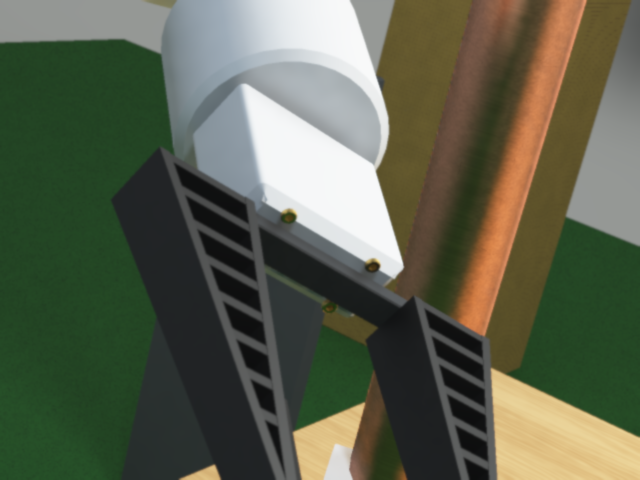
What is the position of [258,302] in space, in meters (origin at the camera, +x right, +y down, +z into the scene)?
(-0.016, 0.016, 0.389)

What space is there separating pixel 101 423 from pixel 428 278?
254.8 centimetres

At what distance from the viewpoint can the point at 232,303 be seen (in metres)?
0.379

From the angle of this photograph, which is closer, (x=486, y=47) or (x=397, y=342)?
(x=397, y=342)

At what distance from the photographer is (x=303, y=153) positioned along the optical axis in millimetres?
465

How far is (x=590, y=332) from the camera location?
14.614 feet

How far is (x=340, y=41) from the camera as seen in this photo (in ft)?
1.604

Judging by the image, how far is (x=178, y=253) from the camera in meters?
0.388

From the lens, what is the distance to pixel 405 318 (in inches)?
17.86

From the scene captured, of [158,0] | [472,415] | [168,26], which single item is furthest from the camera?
[158,0]

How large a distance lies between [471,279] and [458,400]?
244mm

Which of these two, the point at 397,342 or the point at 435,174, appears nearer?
the point at 397,342

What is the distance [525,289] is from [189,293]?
3.520 m

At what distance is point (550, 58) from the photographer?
24.63 inches

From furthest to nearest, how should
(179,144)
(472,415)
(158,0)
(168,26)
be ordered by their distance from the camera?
(158,0)
(168,26)
(179,144)
(472,415)

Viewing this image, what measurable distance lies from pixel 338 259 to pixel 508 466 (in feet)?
2.823

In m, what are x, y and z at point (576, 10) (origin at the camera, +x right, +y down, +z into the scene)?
(0.107, -0.096, 0.620)

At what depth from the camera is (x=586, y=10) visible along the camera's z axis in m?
3.513

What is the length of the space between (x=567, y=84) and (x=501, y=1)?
9.924 feet

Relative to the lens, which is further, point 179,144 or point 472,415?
point 179,144

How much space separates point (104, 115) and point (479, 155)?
4.909m

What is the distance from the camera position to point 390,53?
3.756 m

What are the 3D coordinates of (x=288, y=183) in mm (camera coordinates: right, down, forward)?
(-9, -17, 442)
